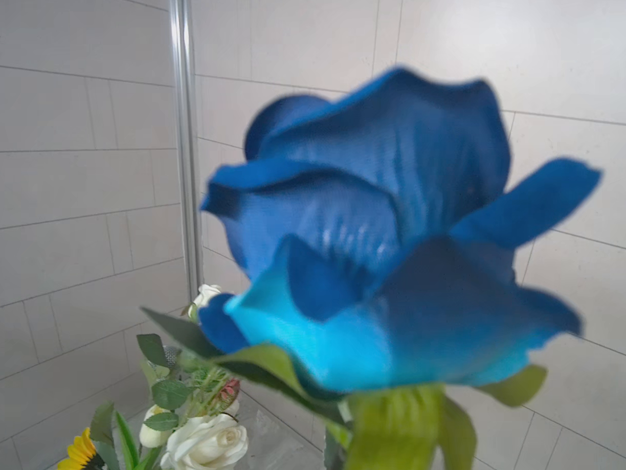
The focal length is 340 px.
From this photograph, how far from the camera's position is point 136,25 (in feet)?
2.394

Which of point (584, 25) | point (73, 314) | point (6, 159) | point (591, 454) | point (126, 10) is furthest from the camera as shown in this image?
point (73, 314)

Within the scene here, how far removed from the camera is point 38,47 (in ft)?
2.115

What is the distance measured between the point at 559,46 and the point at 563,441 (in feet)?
1.576

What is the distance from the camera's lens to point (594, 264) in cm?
36.7

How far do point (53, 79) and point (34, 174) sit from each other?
157 mm

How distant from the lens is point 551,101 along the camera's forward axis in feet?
1.178

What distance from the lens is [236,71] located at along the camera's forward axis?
70.4 cm

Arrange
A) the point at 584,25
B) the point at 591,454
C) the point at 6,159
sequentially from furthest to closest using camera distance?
the point at 6,159, the point at 591,454, the point at 584,25

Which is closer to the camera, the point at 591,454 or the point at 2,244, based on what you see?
the point at 591,454

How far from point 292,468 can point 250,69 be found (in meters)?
0.756

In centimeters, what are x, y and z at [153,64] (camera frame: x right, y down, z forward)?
(-31.8, -32.7, 76.8)

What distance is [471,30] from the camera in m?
0.400

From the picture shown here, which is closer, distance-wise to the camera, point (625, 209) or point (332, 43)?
point (625, 209)

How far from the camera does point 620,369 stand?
1.211 ft

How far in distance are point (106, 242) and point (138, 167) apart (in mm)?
158

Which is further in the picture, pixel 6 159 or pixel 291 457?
pixel 291 457

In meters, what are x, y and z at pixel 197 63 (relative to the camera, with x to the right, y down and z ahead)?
(-0.236, -0.337, 0.776)

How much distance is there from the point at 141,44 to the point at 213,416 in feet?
2.233

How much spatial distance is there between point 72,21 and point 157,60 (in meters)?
0.140

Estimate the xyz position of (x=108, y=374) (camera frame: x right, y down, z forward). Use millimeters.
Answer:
(-451, 294, 867)

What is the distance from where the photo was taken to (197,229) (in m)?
0.912

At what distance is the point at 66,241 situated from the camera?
74.5 cm
